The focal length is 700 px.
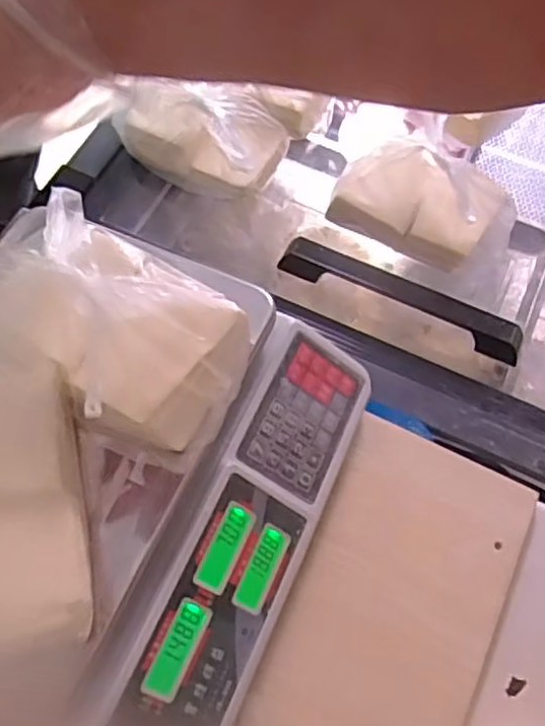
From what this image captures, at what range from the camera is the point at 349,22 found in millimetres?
310

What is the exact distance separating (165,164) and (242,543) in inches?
18.09

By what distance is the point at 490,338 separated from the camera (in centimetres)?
69.2

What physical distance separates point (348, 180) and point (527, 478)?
1.161ft

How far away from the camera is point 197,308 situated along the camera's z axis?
0.463 metres

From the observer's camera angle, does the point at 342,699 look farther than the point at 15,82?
Yes

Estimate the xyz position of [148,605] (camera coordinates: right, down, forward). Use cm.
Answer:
(-7.8, 15.6, 46.5)

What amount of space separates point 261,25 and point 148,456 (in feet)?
1.030

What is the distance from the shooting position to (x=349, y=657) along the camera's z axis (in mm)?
523

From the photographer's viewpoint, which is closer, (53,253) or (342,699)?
(53,253)

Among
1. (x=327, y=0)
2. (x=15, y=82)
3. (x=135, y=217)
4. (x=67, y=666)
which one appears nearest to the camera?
(x=15, y=82)

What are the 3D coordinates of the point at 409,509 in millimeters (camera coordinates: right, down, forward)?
(116, 121, 574)

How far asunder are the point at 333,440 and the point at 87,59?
36.3 cm

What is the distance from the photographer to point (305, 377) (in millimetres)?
565

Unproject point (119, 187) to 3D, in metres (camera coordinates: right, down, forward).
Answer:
(-0.172, -0.204, 0.813)

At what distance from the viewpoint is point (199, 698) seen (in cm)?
47.3

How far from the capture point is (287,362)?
560mm

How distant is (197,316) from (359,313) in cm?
47.2

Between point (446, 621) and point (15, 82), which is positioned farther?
point (446, 621)

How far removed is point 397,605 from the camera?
1.768 ft

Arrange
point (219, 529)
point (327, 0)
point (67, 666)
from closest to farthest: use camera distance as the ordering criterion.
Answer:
point (327, 0) → point (67, 666) → point (219, 529)

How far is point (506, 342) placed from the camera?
2.228 feet

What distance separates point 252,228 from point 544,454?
1.580 feet
